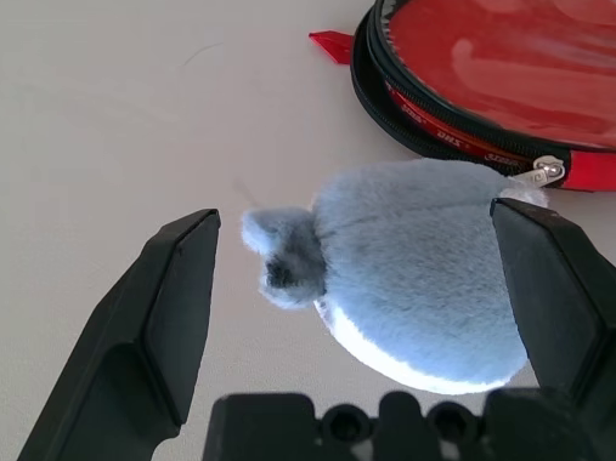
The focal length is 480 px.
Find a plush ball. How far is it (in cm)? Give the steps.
Pixel: (391, 252)
Edges: (373, 368), (401, 163)
Span in the image = √((401 - 373)² + (368 - 163)²) = 207 px
Actual span ≈ 6.9 cm
Distance from the camera = focal length × actual span / span in the image = 480 × 6.9 / 207 = 16.0 cm
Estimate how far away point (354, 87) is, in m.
0.264
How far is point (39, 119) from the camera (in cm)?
24.9
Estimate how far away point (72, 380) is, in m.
0.069
